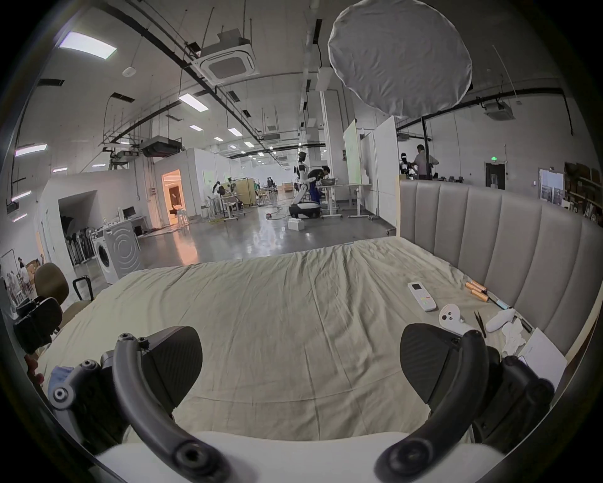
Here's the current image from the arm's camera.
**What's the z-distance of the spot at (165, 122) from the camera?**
Depth: 4.42 m.

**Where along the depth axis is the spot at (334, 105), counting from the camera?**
It's about 4.74 m away.

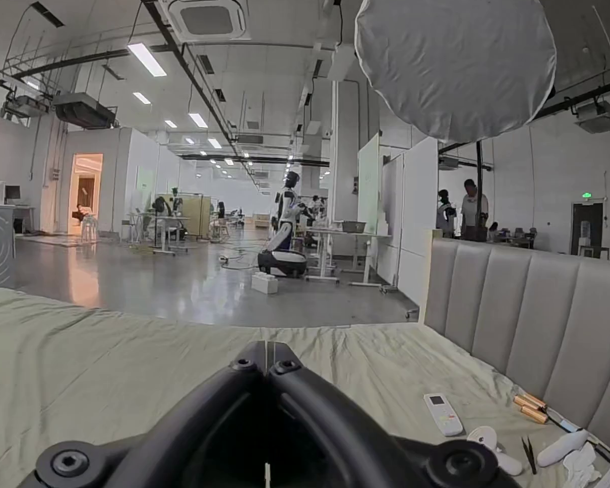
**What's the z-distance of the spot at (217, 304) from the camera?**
Depth: 2.69 m.

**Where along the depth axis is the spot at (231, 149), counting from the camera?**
It's about 7.24 m away.

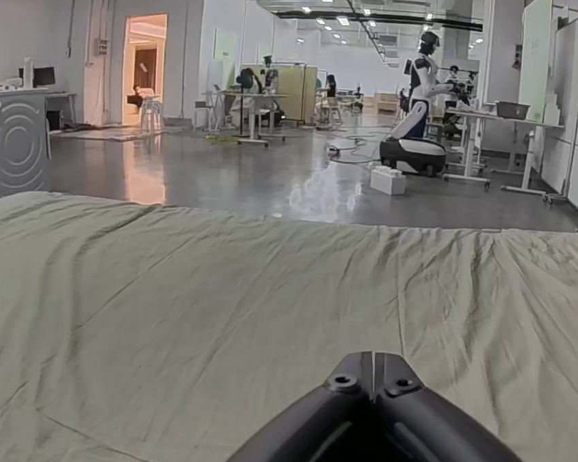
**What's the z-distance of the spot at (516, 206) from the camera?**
Depth: 2.85 m.

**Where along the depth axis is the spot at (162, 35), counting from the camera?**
It's about 6.83 m away.

